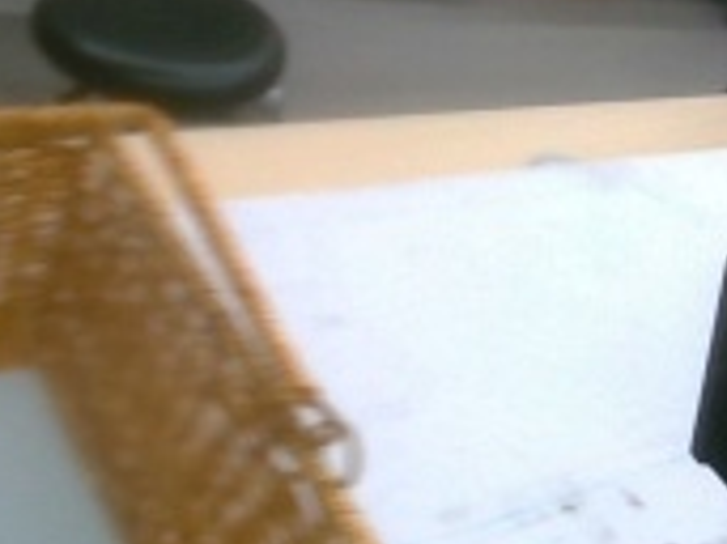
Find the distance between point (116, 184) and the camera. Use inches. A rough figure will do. 13 inches
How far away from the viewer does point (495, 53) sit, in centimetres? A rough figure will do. 233 centimetres
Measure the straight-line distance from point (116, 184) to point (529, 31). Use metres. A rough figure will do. 2.31 metres
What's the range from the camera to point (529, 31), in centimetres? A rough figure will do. 250 centimetres
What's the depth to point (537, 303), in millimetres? 475 millimetres
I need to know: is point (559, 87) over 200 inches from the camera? no
